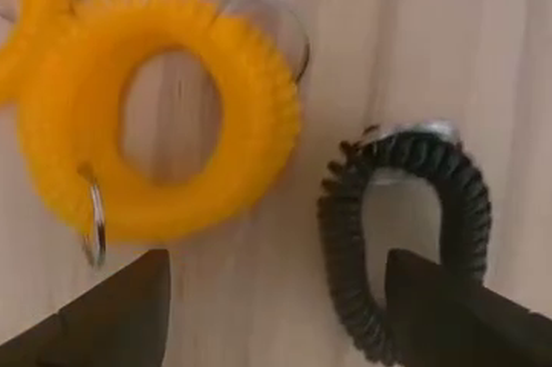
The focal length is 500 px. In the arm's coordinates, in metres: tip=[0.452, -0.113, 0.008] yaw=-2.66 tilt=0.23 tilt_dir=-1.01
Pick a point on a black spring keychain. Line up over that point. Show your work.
Black spring keychain: at (415, 150)
Going straight down, the gripper lands at: (277, 254)
Error right in the picture ~ 0.027 m
Error up in the picture ~ 0.028 m
Picture right, in the arm's axes = (cos(yaw), sin(yaw)) = (cos(-2.66), sin(-2.66)) = (-0.886, -0.463)
Picture up, in the arm's axes = (-sin(yaw), cos(yaw)) = (0.463, -0.886)
Move = error right * picture right + error up * picture up = 0.027 * (-0.886, -0.463) + 0.028 * (0.463, -0.886) = (-0.011, -0.037) m
Target = tip + move = (0.452, -0.113) + (-0.011, -0.037) = (0.441, -0.150) m
Length of the move = sqrt((-0.011)**2 + (-0.037)**2) = 0.039 m
Lined up to begin with (within 0.02 m)? 0.039 >= 0.02, so no
